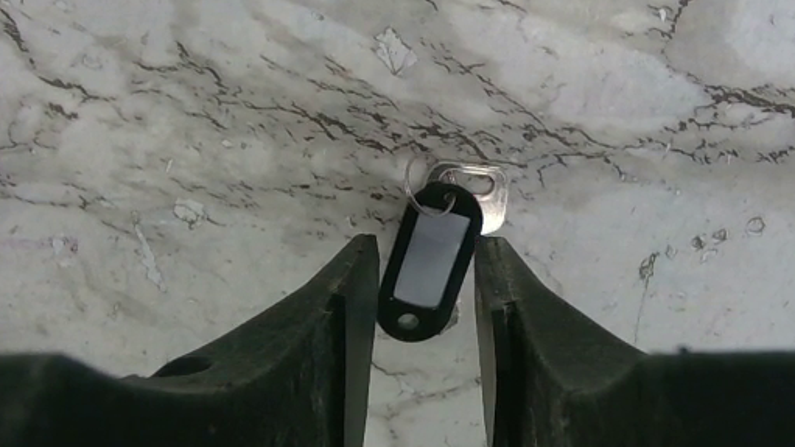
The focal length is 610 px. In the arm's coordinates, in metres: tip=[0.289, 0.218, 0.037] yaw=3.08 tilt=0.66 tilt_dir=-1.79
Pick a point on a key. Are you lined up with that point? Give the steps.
Key: at (436, 239)
Going straight down, the gripper lands at: (419, 221)
Gap right in the picture ~ 0.004 m
Gap up in the picture ~ -0.005 m
Picture right, in the arm's axes = (cos(yaw), sin(yaw)) = (cos(3.08), sin(3.08)) = (-0.998, 0.062)
Picture up, in the arm's axes = (-sin(yaw), cos(yaw)) = (-0.062, -0.998)
Move = gap right * picture right + gap up * picture up = 0.004 * (-0.998, 0.062) + (-0.005) * (-0.062, -0.998) = (-0.004, 0.005) m
Goal = tip + move = (0.289, 0.218) + (-0.004, 0.005) = (0.285, 0.223) m
Length of the move = sqrt((-0.004)**2 + 0.005**2) = 0.006 m
Lined up (within 0.02 m)? 0.006 < 0.02, so yes
